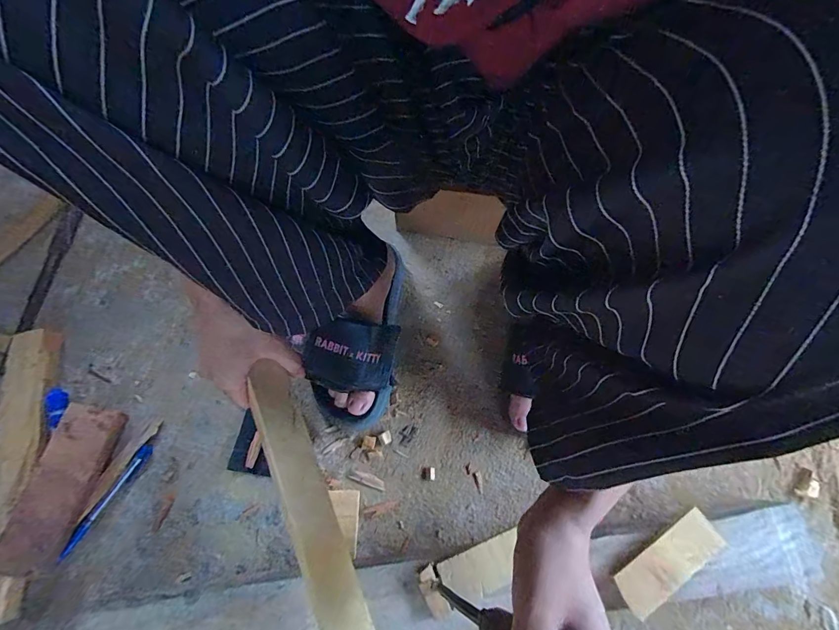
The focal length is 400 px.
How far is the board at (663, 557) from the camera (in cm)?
38.9
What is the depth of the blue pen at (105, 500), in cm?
46.8
